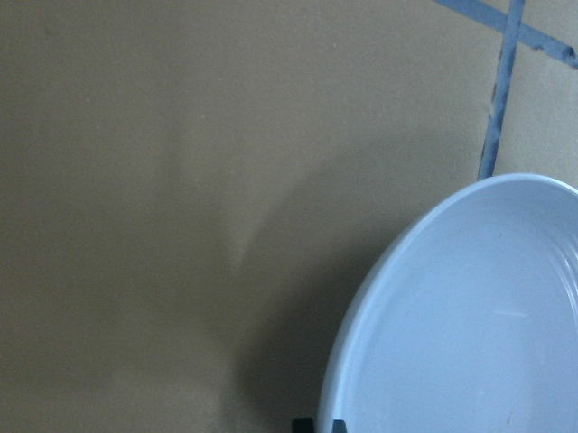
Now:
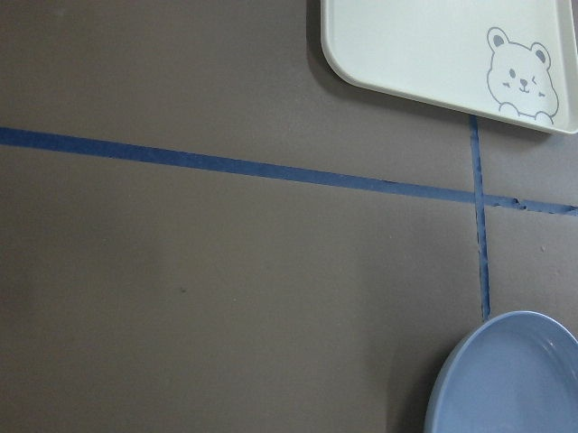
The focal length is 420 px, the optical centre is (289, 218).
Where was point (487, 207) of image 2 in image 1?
[522, 46]
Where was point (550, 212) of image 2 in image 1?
out of view
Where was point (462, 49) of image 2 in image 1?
out of view
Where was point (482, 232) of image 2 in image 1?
[504, 85]
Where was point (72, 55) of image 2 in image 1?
out of view
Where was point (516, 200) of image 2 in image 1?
[571, 51]
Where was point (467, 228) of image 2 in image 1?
[480, 71]
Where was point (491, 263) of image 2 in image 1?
[506, 141]
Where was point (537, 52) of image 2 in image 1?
out of view
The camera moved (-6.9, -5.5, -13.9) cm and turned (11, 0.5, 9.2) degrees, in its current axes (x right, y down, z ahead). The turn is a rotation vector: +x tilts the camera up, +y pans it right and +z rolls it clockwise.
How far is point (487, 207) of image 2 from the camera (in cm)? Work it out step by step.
In image 1: (522, 46)
Lens distortion: small
Without the rotation = (522, 46) rotated by (-11, -0.5, -9.2) degrees = (480, 103)
Shift in y = 103 − 207 = -104 px
Pixels from centre = 103 − 218 = -115 px
Depth = (focal length × move down − pixels from centre × move ahead) ÷ shift = (420 × (-5.5) − (-115) × (-13.9)) ÷ (-104) = (-2310 − 1598.5) ÷ (-104) = -3908.5 ÷ (-104) = 37.6 cm
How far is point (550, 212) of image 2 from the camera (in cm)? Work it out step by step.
In image 1: out of view, so can't triangulate
Depth by eye ≈ 40.8 cm
